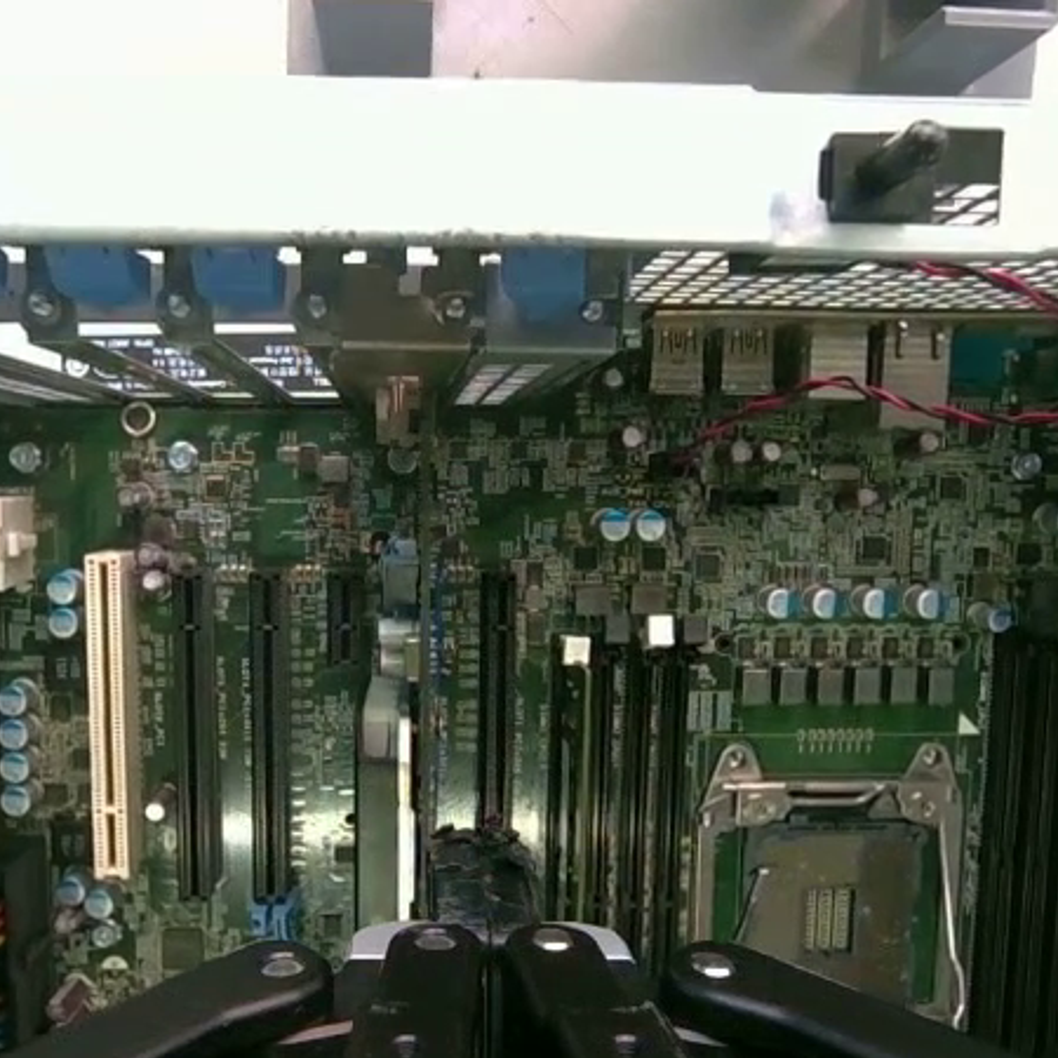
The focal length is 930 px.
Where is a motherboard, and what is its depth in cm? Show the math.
Pixel: (640, 657)
Edge pixels: (5, 675), (1004, 677)
Size in pixels = √((1004 - 5)² + (677 - 675)²) = 999 px
True size ≈ 27.5 cm
Depth = focal length · true size / size in pixels = 930 · 27.5 / 999 = 25.6 cm
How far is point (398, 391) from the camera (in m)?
0.176
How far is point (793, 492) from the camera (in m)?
0.250
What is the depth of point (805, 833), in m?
0.258
